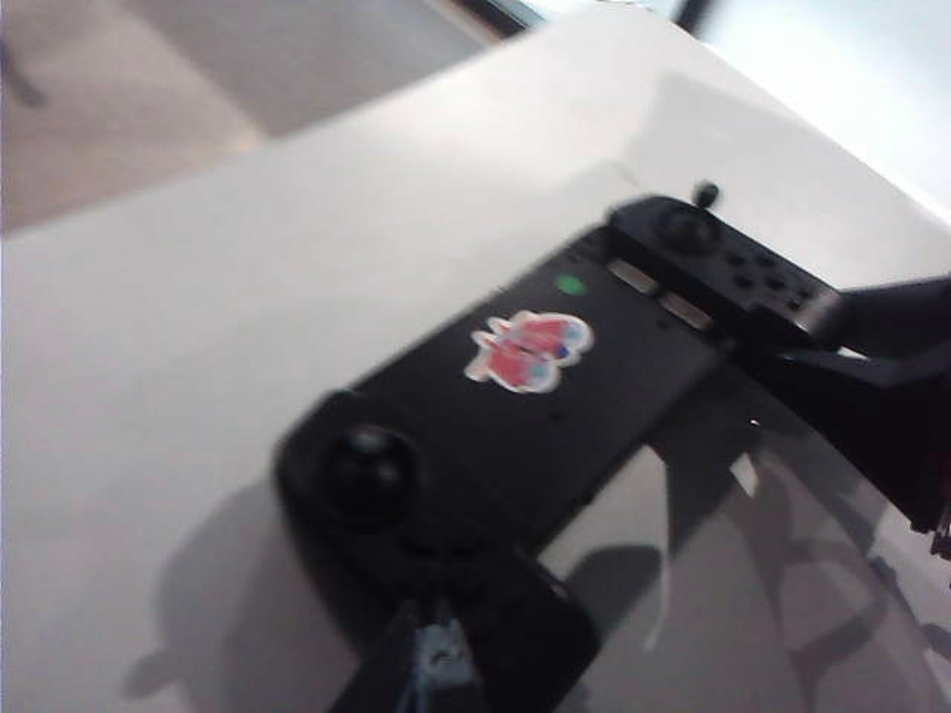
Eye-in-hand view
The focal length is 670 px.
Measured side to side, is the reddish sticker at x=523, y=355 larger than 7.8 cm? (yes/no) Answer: no
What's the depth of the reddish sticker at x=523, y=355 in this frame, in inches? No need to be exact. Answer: The camera is 9 in from the reddish sticker at x=523, y=355.
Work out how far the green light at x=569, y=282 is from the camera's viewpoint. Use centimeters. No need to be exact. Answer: Roughly 26 cm from the viewpoint.
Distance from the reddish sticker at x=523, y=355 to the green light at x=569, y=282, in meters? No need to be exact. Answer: About 0.04 m, straight-line.
